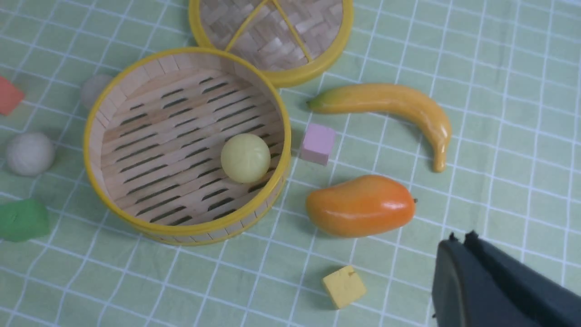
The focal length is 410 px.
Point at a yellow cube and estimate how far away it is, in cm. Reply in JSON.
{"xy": [343, 285], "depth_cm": 43.5}
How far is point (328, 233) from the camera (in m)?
0.464
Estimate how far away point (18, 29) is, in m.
0.565
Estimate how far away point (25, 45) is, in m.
0.558
